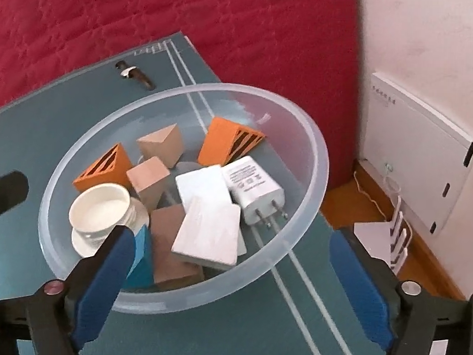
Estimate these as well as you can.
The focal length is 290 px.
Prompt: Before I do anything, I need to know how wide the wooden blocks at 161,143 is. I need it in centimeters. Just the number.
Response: 4

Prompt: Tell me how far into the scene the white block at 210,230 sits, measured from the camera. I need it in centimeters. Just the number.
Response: 14

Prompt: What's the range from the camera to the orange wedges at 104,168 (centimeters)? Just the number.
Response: 22

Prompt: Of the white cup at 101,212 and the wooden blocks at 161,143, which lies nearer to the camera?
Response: white cup

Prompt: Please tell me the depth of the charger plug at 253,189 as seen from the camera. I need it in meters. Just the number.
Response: 0.18

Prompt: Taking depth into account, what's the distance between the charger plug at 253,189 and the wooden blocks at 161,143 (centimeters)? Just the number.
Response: 9

